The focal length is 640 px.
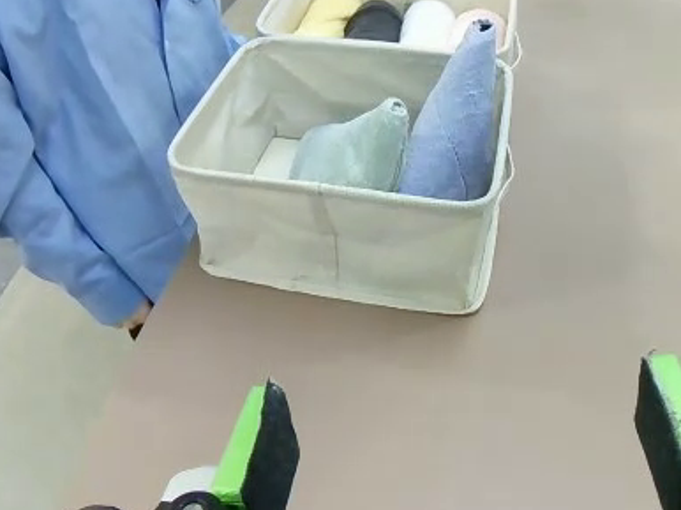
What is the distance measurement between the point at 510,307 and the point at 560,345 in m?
0.059

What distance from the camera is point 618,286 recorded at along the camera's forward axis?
0.579m

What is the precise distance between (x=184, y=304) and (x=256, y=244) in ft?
0.326

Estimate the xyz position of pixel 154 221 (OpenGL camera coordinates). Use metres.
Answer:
(-0.229, 0.039, -0.762)

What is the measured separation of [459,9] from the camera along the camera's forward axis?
799 millimetres

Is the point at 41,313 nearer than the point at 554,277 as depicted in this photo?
No

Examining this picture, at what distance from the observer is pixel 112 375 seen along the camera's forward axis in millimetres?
1566

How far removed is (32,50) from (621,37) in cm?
81.6

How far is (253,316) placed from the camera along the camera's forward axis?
585 millimetres

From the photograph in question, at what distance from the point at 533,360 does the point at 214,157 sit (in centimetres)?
36.0

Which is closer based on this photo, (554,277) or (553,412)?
(553,412)

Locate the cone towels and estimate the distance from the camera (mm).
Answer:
(422,129), 558 mm

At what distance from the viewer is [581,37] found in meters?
0.877

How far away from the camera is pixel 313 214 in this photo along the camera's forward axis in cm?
51.4

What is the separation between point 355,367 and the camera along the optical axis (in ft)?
1.787

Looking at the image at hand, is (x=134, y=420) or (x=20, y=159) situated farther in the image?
(x=20, y=159)

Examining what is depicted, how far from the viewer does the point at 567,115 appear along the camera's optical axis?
75.3 cm

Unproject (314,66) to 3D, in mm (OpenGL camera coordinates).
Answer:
(-29, 200, -662)
